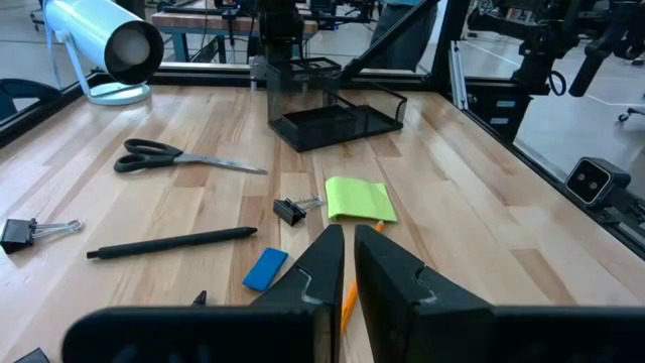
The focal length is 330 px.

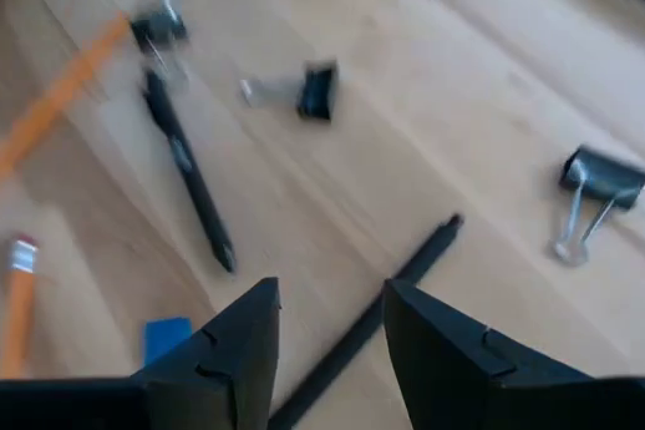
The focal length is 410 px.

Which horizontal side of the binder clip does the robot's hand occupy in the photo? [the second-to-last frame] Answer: right
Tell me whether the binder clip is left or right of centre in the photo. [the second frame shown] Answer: right
